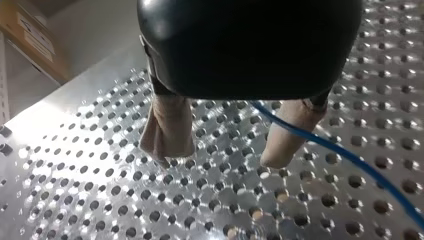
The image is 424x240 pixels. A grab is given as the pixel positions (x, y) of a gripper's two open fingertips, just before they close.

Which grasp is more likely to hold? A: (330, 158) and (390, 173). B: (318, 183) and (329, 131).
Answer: B

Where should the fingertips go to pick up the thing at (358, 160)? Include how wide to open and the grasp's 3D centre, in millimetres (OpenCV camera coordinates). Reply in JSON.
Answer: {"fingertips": [[325, 109], [325, 211]], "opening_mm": 61, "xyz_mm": [59, 14, 164]}

